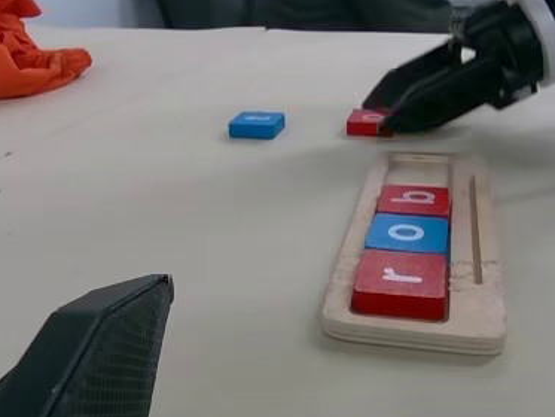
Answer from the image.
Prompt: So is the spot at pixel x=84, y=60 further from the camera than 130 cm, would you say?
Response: no

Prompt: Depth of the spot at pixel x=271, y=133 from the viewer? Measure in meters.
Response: 0.385 m

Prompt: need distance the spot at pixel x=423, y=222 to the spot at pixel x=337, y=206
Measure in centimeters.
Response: 6.4 cm

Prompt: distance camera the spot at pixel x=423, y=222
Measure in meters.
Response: 0.242 m

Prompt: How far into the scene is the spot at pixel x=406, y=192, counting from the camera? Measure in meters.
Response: 0.271 m

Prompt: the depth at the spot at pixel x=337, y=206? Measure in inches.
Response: 11.7 in

